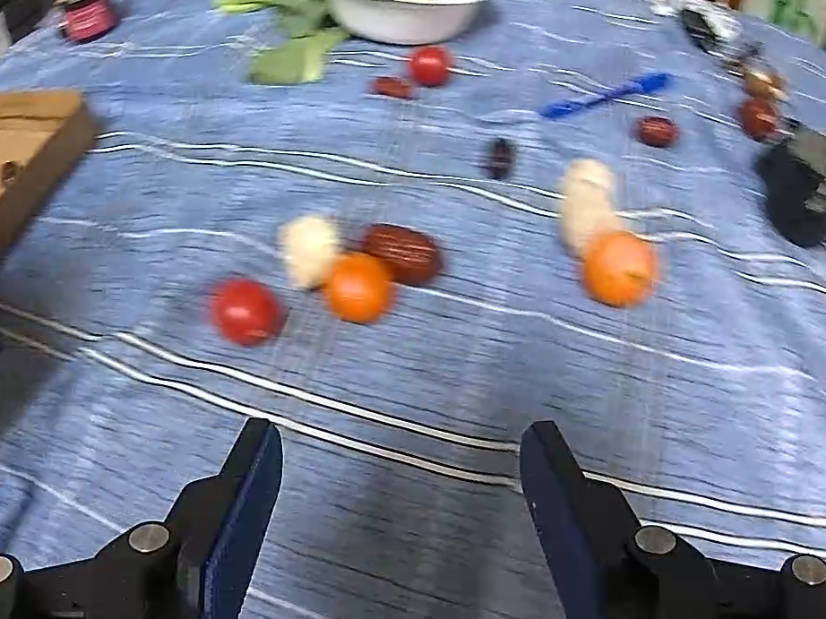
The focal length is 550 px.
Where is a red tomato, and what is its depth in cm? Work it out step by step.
Location: (246, 311)
Edges: (235, 344), (256, 281)
Span in pixels = sqrt((256 - 235)^2 + (344 - 281)^2) = 66 px
True span: about 3.0 cm
Distance = focal length * true span / span in pixels = 550 * 3.0 / 66 = 25.0 cm
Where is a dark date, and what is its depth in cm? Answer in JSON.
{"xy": [400, 250], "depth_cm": 25.7}
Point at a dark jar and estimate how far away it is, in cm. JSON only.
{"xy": [85, 11], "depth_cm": 45.1}
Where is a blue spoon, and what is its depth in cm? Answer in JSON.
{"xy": [605, 96], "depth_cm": 36.5}
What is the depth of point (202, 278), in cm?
27.4
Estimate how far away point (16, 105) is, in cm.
35.5
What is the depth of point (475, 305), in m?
0.262
